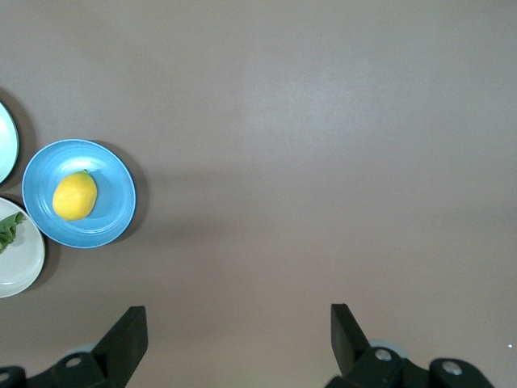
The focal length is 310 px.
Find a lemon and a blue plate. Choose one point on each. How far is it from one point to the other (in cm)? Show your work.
Lemon: pixel (74, 198), depth: about 52.4 cm
Blue plate: pixel (63, 158), depth: about 56.1 cm
Offset in the image plane: about 8.5 cm
Depth offset = 56.1 - 52.4 = 3.7 cm
Total distance = sqrt(offset in the image plane^2 + depth offset^2) = sqrt(8.5^2 + 3.7^2) = 9.3 cm
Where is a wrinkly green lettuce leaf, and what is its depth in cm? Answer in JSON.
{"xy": [8, 224], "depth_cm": 57.5}
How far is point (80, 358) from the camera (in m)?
0.105
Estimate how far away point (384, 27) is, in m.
0.547
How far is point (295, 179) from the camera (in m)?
0.592
